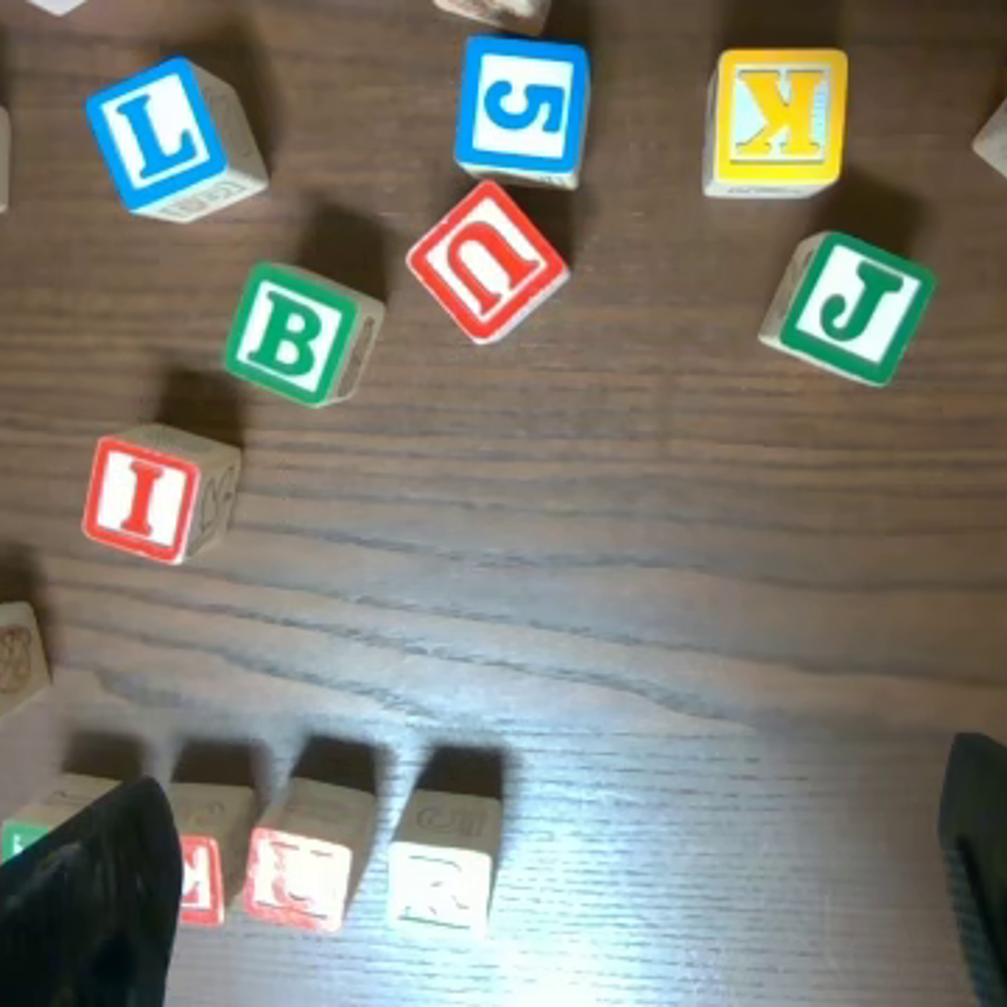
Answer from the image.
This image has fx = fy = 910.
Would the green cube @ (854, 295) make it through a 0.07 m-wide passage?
Yes

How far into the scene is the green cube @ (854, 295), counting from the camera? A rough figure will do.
Approx. 0.22 m

